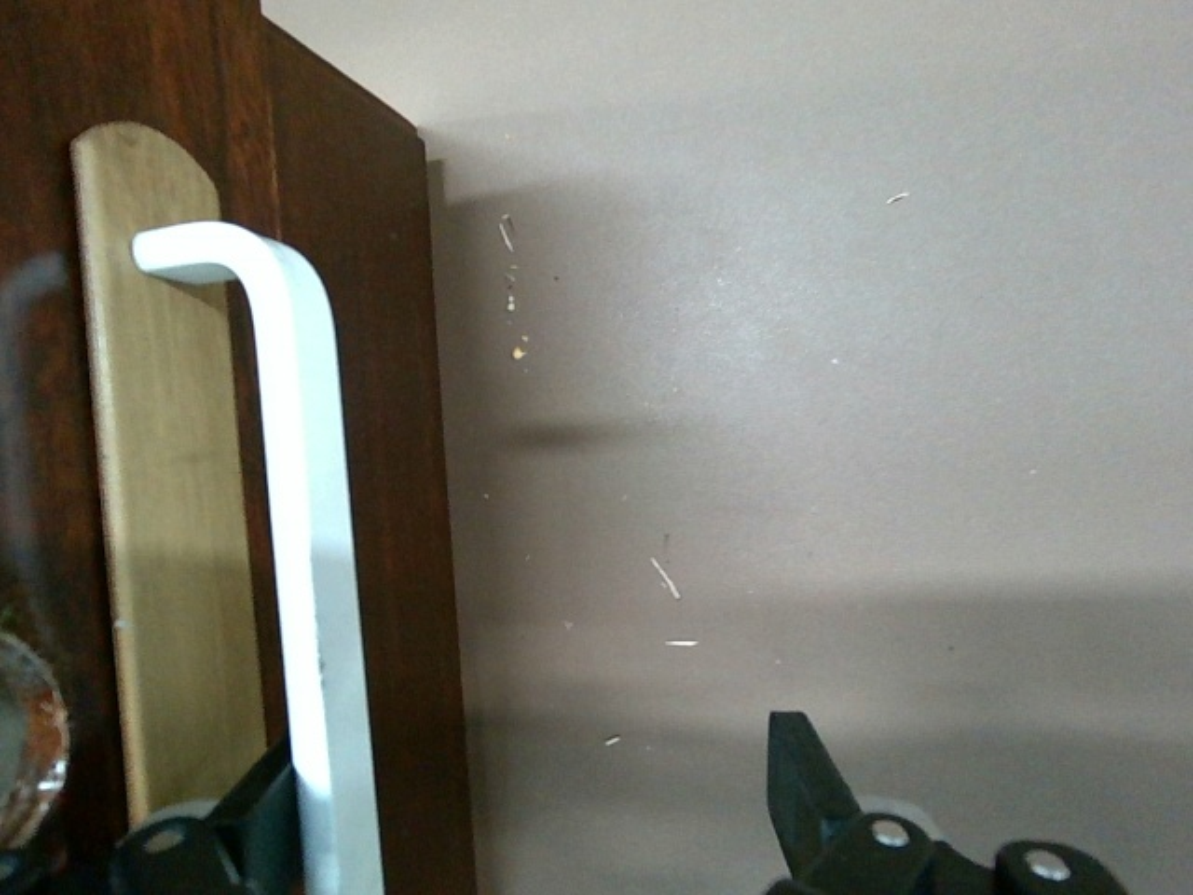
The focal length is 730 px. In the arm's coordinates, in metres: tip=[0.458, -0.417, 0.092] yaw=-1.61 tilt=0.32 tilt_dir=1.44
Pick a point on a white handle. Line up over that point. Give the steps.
White handle: pixel (209, 250)
Going straight down, the gripper lands at: (663, 609)
Error right in the picture ≈ -0.051 m
Error up in the picture ≈ 0.104 m
Picture right, in the arm's axes = (cos(yaw), sin(yaw)) = (cos(-1.61), sin(-1.61)) = (-0.039, -0.999)
Picture up, in the arm's axes = (-sin(yaw), cos(yaw)) = (0.999, -0.039)
Move = error right × picture right + error up × picture up = -0.051 × (-0.039, -0.999) + 0.104 × (0.999, -0.039) = (0.106, 0.047) m
Target = tip + move = (0.458, -0.417) + (0.106, 0.047) = (0.564, -0.370) m
Length of the move = √(0.106² + 0.047²) = 0.116 m
Already lined up (within 0.02 m)? 0.116 ≥ 0.02, so no
